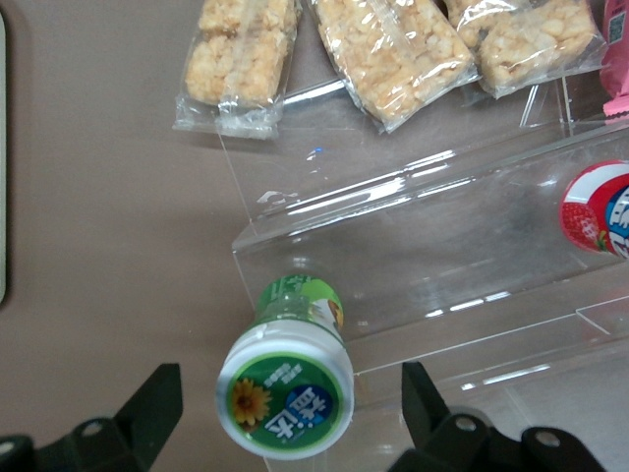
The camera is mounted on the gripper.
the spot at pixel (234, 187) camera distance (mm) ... 301
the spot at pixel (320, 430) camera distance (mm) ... 148
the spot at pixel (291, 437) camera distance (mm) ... 149
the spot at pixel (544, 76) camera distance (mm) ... 227
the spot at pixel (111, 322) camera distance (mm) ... 328
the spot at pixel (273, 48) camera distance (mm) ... 242
